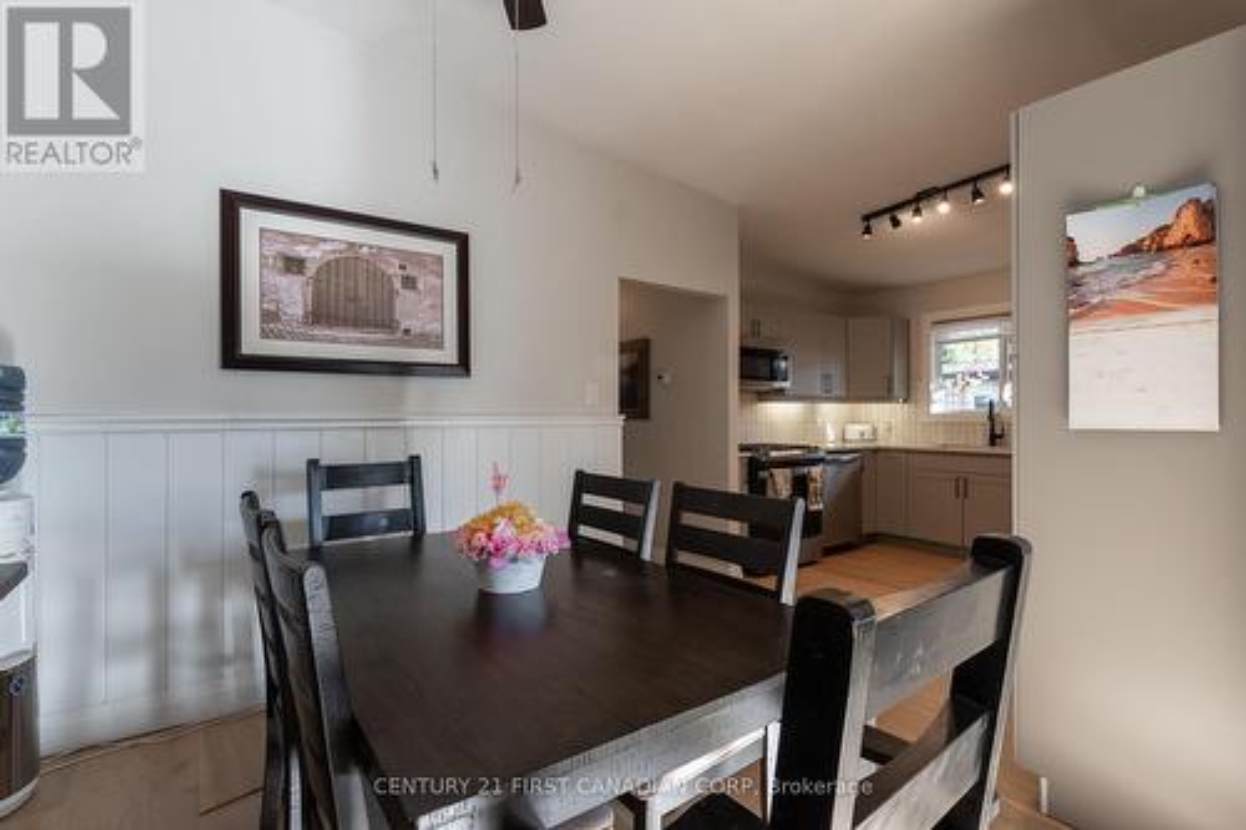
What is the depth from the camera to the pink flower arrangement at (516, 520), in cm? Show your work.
Edge pixels: (491, 468), (563, 546)
Physical size across the line of sight ≈ 23.3 cm
Size in pixels = sqrt((563 - 491)^2 + (546 - 468)^2) = 106 px
Focal length ≈ 600 px
Depth = focal length * physical size / size in pixels = 600 * 23.3 / 106 = 131.9 cm
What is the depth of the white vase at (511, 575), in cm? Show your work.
Edge pixels: (477, 580), (544, 572)
Physical size across the line of sight ≈ 14.8 cm
Size in pixels = sqrt((544 - 477)^2 + (580 - 572)^2) = 67 px
Depth = focal length * physical size / size in pixels = 600 * 14.8 / 67 = 132.5 cm
